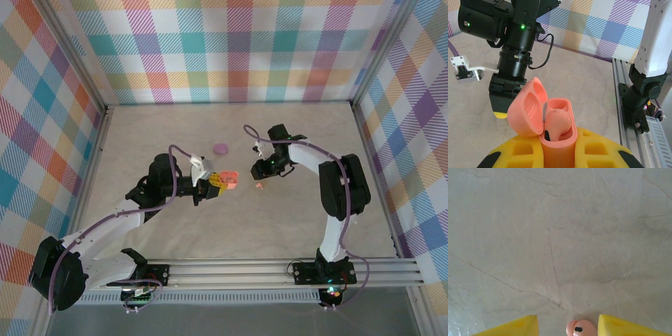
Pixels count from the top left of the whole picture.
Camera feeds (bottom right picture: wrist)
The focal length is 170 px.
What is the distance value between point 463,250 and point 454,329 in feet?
0.315

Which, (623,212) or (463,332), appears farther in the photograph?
(463,332)

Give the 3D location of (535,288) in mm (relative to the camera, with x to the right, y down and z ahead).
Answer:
(-20, 30, 140)

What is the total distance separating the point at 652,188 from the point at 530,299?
0.380 feet

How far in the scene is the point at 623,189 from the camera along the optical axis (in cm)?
10.3

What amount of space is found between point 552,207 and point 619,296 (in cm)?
7.6

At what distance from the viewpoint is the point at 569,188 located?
0.117 meters

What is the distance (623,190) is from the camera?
10.3 centimetres

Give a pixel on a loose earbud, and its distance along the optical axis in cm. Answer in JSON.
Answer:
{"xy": [578, 331], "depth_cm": 12.3}

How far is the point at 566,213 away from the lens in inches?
4.73

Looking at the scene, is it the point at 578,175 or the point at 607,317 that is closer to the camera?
the point at 607,317

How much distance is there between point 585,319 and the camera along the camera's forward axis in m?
0.124

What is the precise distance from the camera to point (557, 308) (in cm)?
13.3

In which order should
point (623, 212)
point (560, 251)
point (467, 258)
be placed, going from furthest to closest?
point (467, 258) → point (560, 251) → point (623, 212)

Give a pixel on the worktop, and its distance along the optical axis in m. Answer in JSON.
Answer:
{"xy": [558, 218], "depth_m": 0.123}

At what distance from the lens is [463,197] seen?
0.162 m

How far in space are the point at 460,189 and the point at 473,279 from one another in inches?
3.34

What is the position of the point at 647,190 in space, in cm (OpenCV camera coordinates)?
(4.9, -3.5, 9.7)

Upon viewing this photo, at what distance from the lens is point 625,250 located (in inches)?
4.18
